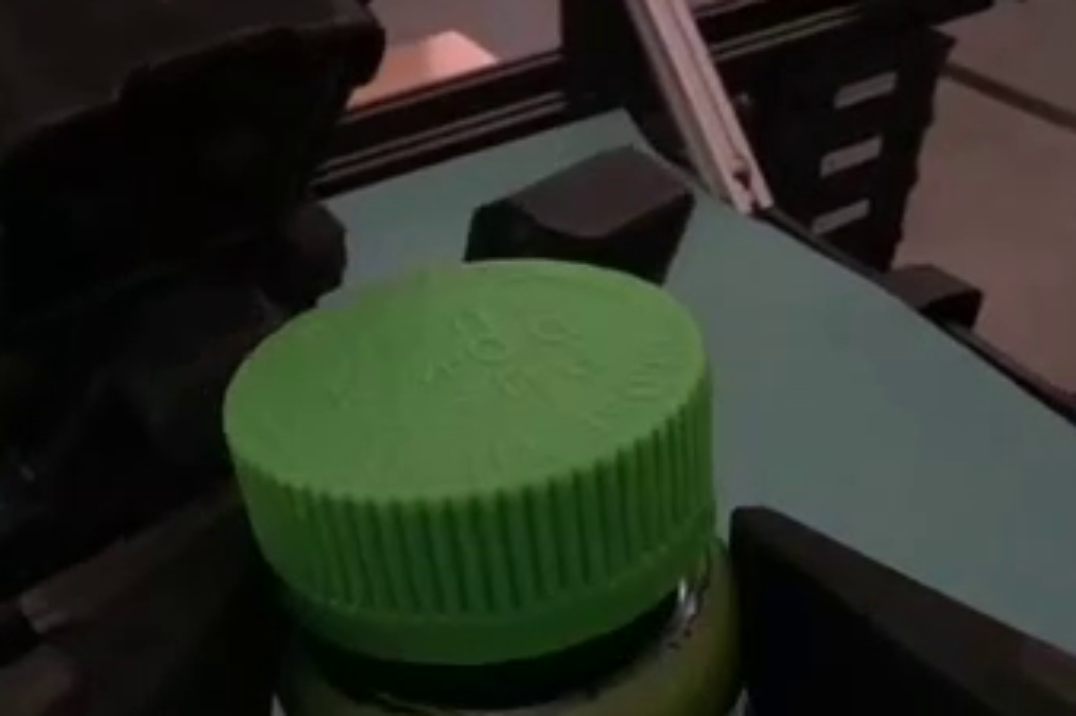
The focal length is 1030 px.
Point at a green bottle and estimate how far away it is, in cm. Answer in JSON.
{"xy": [472, 434], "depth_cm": 7.8}
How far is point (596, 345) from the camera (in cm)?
8.6
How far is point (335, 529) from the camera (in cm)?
7.7
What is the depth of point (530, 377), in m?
0.084
